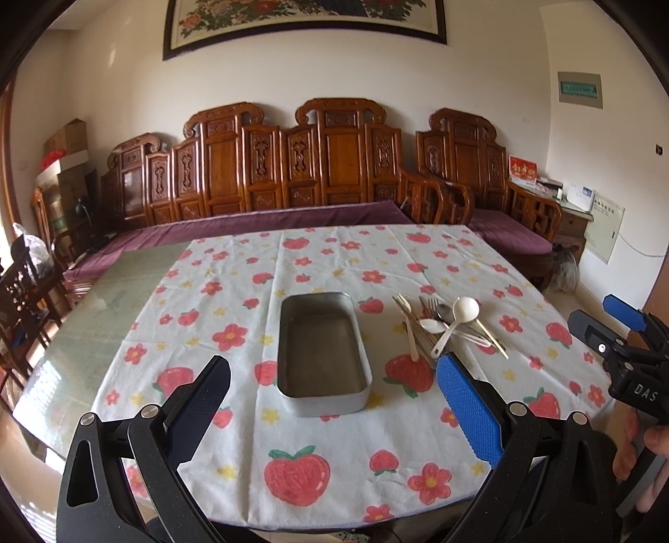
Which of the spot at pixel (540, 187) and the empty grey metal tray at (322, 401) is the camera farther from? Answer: spot at pixel (540, 187)
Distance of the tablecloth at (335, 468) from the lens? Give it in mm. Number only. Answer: 255
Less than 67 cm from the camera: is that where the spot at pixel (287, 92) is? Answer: No.
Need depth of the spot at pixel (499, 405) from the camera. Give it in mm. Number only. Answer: 69
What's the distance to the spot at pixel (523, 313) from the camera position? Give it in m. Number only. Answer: 0.472
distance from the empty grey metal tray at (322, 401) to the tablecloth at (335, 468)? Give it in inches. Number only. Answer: 3.6
